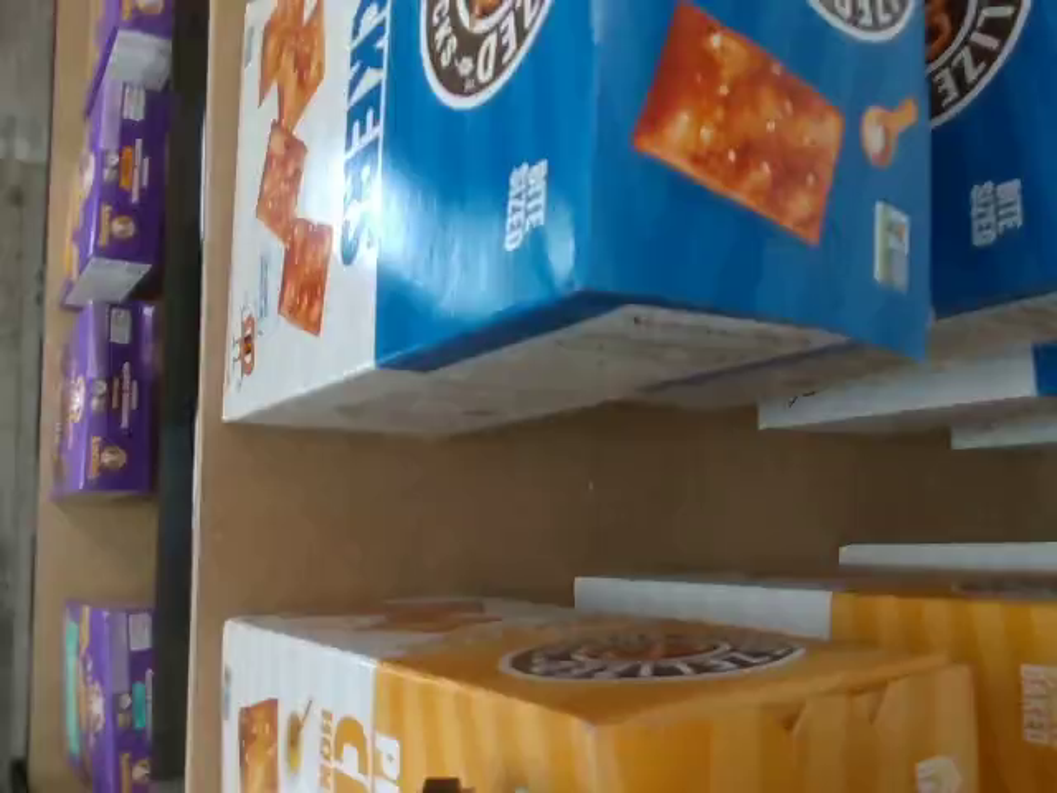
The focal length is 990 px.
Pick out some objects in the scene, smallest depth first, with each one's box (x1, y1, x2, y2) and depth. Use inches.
- yellow cracker box: [223, 600, 978, 793]; 6.3 in
- blue cracker box: [225, 0, 930, 434]; 6.9 in
- yellow cracker box: [576, 572, 1057, 793]; 8.6 in
- blue cracker box: [644, 0, 1057, 408]; 8.7 in
- blue cracker box: [760, 345, 1057, 433]; 12.7 in
- purple snack box: [63, 603, 154, 793]; 28.4 in
- purple snack box: [53, 302, 157, 497]; 28.8 in
- purple snack box: [63, 83, 170, 307]; 29.7 in
- purple snack box: [86, 0, 175, 107]; 31.1 in

